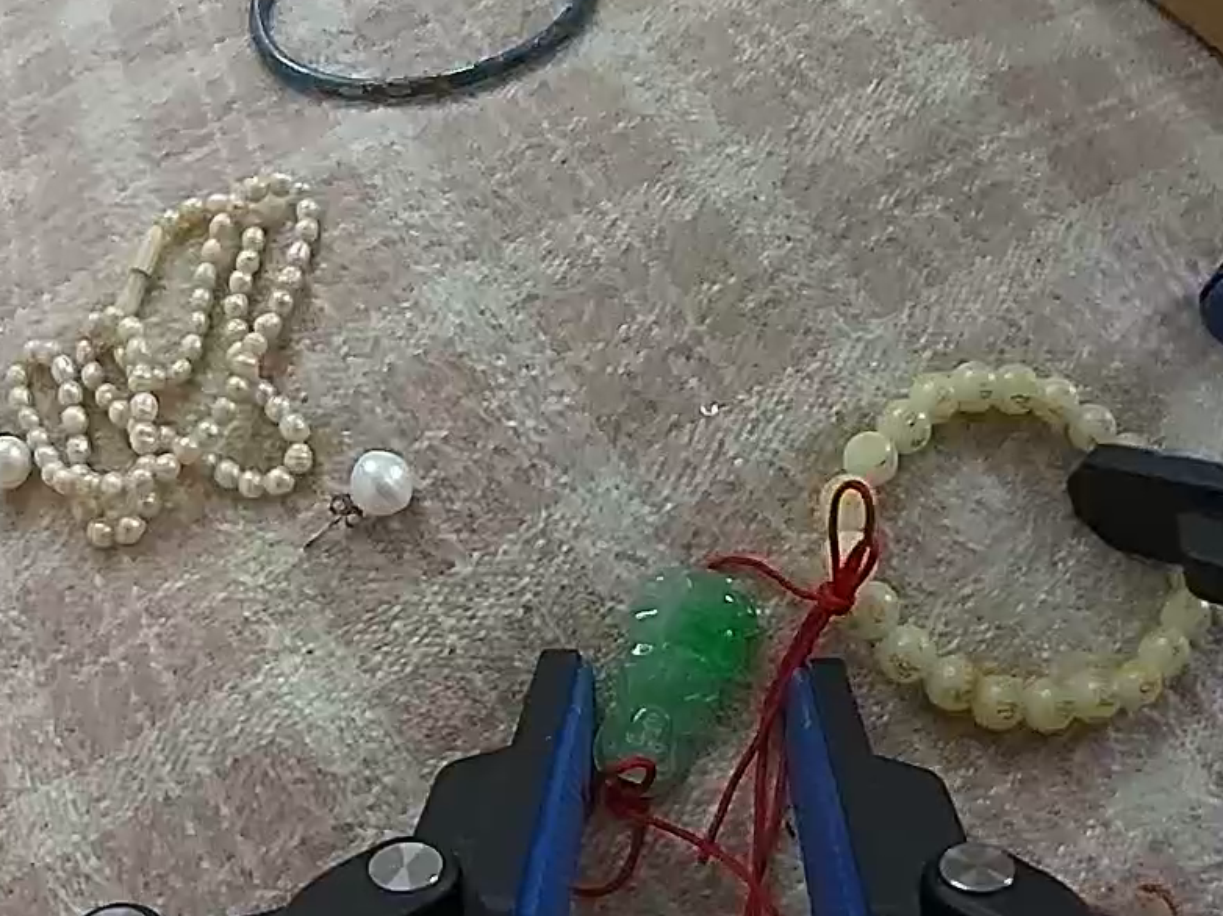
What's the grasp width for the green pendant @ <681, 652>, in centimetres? 1.7 centimetres.
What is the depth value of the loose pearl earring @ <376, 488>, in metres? 0.125 metres.
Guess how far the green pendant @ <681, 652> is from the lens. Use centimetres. 12.0 centimetres.
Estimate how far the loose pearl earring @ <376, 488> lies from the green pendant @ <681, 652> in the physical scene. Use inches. 1.8 inches.
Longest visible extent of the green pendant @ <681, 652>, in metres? 0.026 metres.
